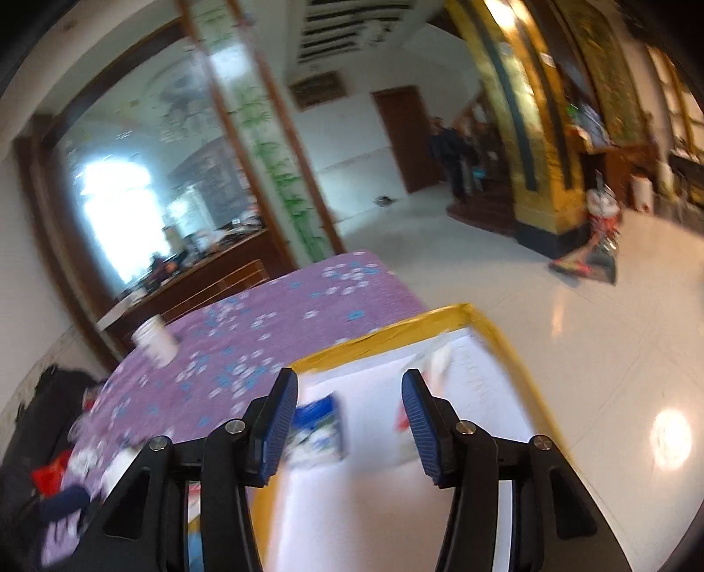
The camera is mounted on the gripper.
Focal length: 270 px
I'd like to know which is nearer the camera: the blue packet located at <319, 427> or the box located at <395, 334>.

That would be the blue packet.

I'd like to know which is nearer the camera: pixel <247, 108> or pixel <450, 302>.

That would be pixel <247, 108>.

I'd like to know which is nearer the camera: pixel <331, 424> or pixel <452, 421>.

That would be pixel <452, 421>.

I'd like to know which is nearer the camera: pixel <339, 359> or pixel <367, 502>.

That would be pixel <367, 502>.

